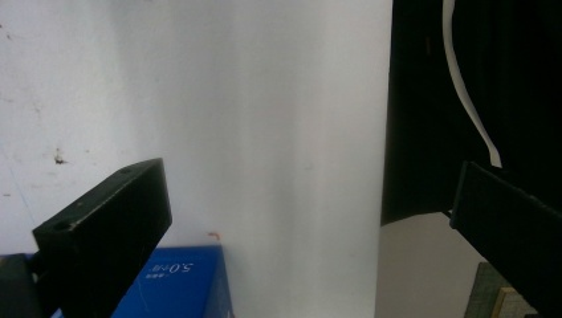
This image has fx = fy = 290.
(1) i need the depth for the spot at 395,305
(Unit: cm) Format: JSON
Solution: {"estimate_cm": 111.0}
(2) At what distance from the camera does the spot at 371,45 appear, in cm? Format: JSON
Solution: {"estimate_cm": 20.2}
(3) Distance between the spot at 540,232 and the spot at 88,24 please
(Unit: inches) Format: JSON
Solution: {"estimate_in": 9.9}
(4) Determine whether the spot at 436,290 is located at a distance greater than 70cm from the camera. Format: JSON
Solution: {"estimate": true}
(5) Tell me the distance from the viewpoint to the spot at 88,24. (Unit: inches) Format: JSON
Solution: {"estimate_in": 7.6}
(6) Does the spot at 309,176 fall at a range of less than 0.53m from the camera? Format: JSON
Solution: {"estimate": true}
